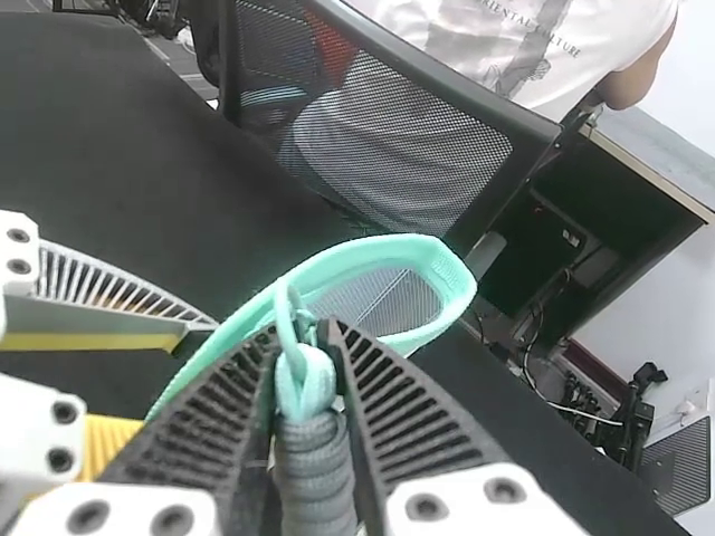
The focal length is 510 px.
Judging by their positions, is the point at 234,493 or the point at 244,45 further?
the point at 244,45

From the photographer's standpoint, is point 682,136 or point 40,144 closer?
point 40,144

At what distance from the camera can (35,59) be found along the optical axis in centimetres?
57.4

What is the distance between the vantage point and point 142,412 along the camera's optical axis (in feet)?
1.088

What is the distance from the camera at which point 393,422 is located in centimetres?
9.1

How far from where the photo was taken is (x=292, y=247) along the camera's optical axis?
515 mm

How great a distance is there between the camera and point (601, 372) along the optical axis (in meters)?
1.782

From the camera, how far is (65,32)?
25.18 inches

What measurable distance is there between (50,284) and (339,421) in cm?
9.6

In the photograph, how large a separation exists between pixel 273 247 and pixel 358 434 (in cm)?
42.1

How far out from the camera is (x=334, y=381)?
0.373 ft

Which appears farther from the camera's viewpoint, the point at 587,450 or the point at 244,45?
the point at 244,45

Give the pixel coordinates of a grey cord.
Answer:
(315, 476)

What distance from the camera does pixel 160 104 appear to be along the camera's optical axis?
610mm

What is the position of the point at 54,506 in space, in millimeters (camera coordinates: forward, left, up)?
(69, 41, -33)

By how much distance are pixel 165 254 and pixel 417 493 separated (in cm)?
40.8

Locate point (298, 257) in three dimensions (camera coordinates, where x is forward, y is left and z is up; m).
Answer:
(0.509, 0.054, 0.004)

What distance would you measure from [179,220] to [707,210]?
4.621ft
